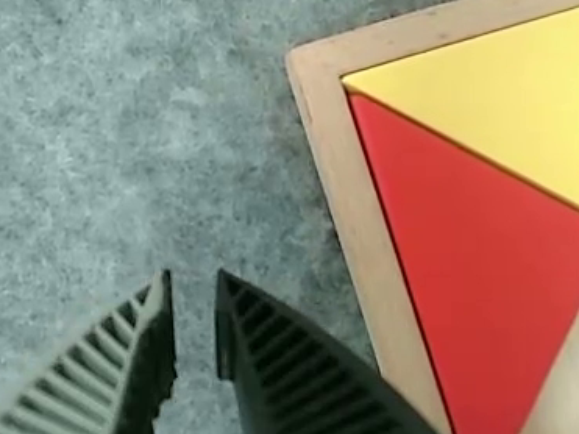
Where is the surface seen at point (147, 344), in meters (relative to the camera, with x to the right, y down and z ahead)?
(-0.022, 0.020, 0.108)

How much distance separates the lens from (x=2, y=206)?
6.43 inches

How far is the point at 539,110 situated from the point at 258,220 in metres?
0.071

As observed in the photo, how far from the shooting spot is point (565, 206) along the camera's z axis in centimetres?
16.6

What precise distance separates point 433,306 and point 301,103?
0.184 ft

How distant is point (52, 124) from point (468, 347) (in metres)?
0.110

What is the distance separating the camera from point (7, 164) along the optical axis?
0.539ft

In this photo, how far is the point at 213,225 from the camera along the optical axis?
0.166m

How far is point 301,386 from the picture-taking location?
10.4cm

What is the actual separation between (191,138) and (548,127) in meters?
0.084

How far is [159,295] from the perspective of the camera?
12.0 cm

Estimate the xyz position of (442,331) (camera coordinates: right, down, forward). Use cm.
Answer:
(3.4, 2.6, 16.2)

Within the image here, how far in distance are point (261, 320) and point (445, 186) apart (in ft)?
0.209

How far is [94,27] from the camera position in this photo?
0.169 metres

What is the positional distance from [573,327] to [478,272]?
2.8 centimetres

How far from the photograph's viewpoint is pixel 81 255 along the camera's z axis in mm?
164

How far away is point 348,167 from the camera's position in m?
0.165

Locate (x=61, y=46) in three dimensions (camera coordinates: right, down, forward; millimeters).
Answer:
(-55, -42, 168)

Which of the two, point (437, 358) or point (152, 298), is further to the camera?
point (437, 358)

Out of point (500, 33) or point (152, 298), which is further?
point (500, 33)

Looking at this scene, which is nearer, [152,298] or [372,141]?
[152,298]
